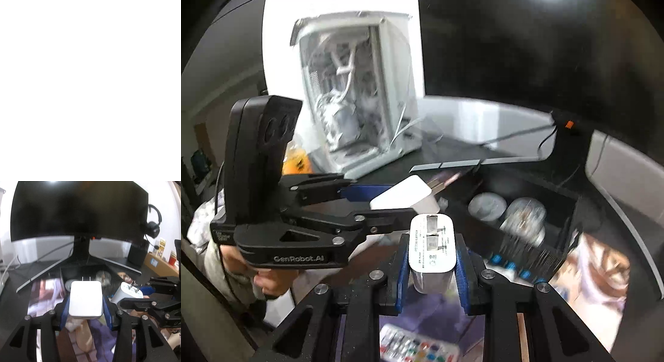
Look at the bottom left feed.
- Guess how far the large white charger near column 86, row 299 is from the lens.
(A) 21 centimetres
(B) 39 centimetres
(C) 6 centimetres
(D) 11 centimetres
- D
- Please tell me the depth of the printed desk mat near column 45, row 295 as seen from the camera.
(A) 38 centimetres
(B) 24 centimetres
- B
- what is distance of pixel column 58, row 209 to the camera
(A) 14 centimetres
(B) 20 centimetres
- B
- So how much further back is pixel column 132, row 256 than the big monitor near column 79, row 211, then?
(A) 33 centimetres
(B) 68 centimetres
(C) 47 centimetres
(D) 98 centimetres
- A
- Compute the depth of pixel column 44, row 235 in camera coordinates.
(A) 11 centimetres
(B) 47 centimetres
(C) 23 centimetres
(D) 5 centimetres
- C
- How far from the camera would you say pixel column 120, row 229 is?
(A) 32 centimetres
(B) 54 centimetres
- A
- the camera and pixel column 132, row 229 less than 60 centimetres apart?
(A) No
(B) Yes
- B
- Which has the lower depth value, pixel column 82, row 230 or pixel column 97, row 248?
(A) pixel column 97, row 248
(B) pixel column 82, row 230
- B
